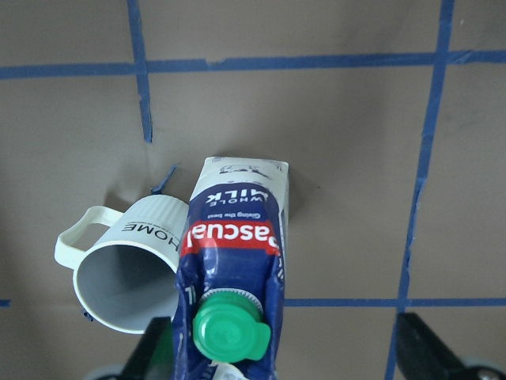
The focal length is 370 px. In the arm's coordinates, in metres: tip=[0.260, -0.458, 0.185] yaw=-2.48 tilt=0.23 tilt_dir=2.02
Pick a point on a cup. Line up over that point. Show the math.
Cup: at (127, 277)
Spot straight below the gripper: (282, 312)
Offset right in the picture ≈ -0.135 m
Offset up in the picture ≈ -0.069 m (measured parallel to the ground, though from here the point appears above the landing spot)
Picture right, in the arm's axes = (cos(yaw), sin(yaw)) = (cos(-2.48), sin(-2.48)) = (-0.789, -0.614)
Picture up, in the arm's axes = (-sin(yaw), cos(yaw)) = (0.614, -0.789)
Move = offset right * picture right + offset up * picture up = -0.135 * (-0.789, -0.614) + (-0.069) * (0.614, -0.789) = (0.064, 0.137) m
Target = tip + move = (0.260, -0.458) + (0.064, 0.137) = (0.324, -0.321) m
Distance to move = sqrt(0.064^2 + 0.137^2) = 0.151 m
Already lined up (within 0.02 m)? 0.151 >= 0.02, so no
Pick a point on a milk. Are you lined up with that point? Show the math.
Milk: at (236, 238)
Spot straight below the gripper: (282, 312)
Offset right in the picture ≈ -0.022 m
Offset up in the picture ≈ 0.031 m
Picture right, in the arm's axes = (cos(yaw), sin(yaw)) = (cos(-2.48), sin(-2.48)) = (-0.789, -0.614)
Picture up, in the arm's axes = (-sin(yaw), cos(yaw)) = (0.614, -0.789)
Move = offset right * picture right + offset up * picture up = -0.022 * (-0.789, -0.614) + 0.031 * (0.614, -0.789) = (0.036, -0.011) m
Target = tip + move = (0.260, -0.458) + (0.036, -0.011) = (0.296, -0.469) m
Distance to move = sqrt(0.036^2 + (-0.011)^2) = 0.038 m
Lined up (within 0.02 m)? 0.038 >= 0.02, so no
